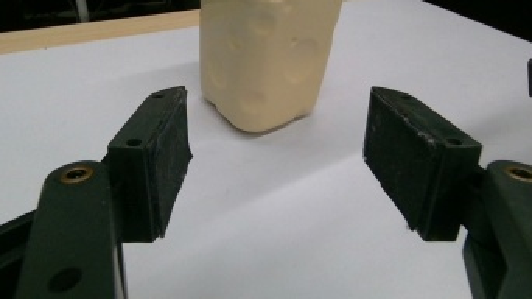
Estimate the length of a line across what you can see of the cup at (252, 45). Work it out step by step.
Physical size ~ 9.8 cm
Edges: (199, 44), (329, 48)
Size in pixels = sqrt((329 - 199)**2 + (48 - 44)**2) = 130 px
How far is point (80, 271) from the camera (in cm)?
4.7
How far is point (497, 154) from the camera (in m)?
0.272
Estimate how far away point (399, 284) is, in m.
0.177
